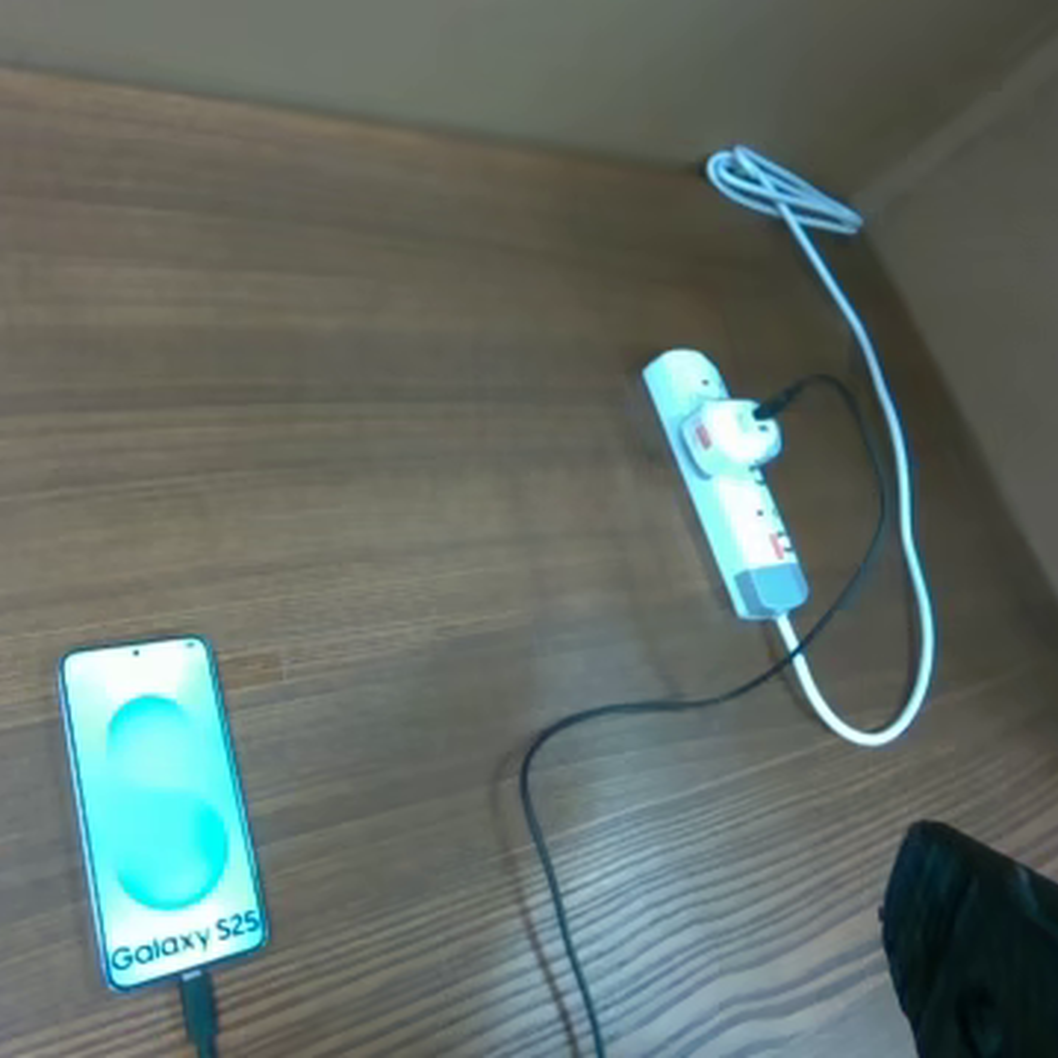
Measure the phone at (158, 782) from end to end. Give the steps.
True span ≈ 14.4 cm
Edges: (138, 643), (187, 969)
Apparent span = √((187 − 138)² + (969 − 643)²) = 330 px
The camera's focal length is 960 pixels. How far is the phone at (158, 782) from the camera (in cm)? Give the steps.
Distance from the camera = focal length × true span / apparent span = 960 × 14.4 / 330 = 41.9 cm
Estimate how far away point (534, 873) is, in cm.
50.6
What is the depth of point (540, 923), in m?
0.496
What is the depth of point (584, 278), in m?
0.729
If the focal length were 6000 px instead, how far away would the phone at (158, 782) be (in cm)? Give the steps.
Distance from the camera = focal length × true span / apparent span = 6000 × 14.4 / 330 = 261.8 cm
